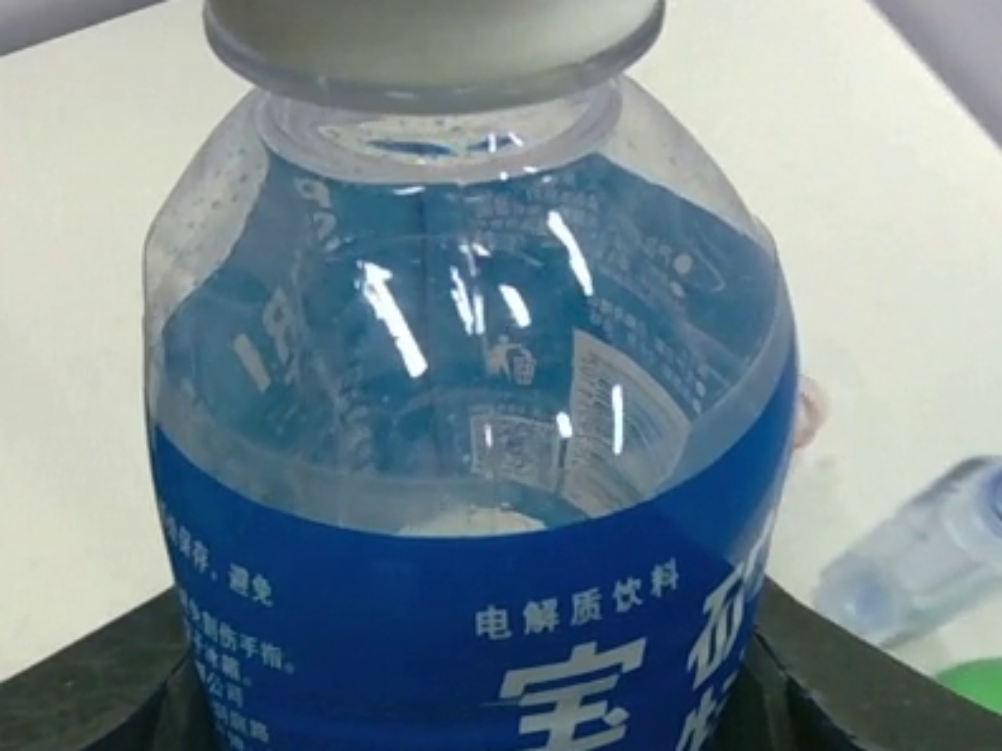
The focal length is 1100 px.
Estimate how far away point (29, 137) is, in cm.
66.8
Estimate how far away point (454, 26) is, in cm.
6.9
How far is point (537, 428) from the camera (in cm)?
7.6
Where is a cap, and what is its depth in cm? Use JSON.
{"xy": [342, 21], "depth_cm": 6.9}
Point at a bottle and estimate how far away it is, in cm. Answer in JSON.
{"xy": [469, 322], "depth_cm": 7.7}
